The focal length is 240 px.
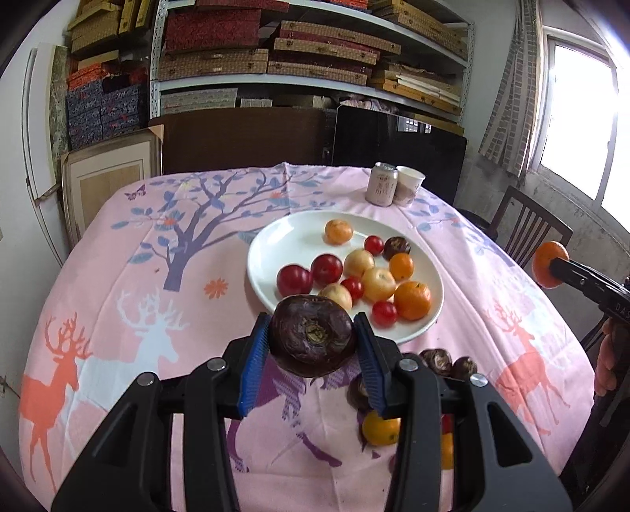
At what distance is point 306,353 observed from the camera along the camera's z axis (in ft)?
0.325

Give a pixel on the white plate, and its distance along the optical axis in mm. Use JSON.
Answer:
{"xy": [284, 240], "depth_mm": 348}

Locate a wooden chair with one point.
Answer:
[528, 232]

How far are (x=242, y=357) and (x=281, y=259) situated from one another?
0.243m

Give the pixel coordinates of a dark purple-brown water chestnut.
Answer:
[313, 341]

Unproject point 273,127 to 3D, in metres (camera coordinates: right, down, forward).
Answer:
(-0.186, -0.653, 1.060)

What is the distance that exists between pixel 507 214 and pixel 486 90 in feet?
2.902

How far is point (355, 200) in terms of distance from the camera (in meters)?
0.533

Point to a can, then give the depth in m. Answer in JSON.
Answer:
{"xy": [381, 184], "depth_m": 0.502}

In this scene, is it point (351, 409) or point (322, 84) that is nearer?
point (351, 409)

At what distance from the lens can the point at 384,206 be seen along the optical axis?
536 millimetres

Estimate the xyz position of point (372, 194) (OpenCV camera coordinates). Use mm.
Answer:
(139, -148, 526)

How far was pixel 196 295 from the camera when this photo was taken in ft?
0.888

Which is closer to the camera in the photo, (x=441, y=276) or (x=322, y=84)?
(x=441, y=276)

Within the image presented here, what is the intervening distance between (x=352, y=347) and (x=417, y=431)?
0.059m

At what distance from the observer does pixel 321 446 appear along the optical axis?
0.158 meters

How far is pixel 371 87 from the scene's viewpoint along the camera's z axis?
1.071 metres

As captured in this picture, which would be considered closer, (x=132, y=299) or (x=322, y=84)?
(x=132, y=299)

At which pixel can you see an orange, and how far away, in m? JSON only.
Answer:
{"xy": [380, 429], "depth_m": 0.148}

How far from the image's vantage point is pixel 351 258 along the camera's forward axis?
30.8 cm

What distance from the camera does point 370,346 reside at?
0.093 metres

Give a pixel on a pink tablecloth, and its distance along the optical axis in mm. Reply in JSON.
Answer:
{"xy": [118, 276], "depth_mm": 261}

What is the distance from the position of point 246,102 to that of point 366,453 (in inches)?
52.02
